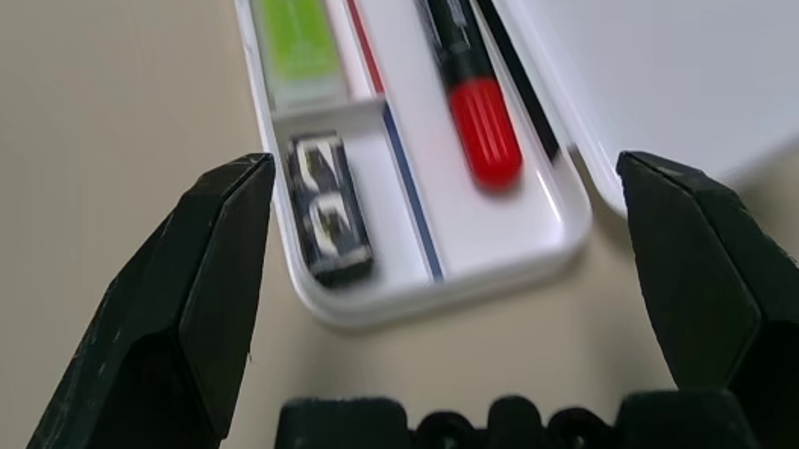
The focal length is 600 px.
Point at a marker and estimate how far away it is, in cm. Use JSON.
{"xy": [478, 109], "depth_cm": 18.1}
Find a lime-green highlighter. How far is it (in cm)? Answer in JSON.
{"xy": [299, 53], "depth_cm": 18.9}
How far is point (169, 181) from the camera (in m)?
0.172
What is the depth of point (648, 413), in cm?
6.1
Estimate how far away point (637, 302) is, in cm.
16.9
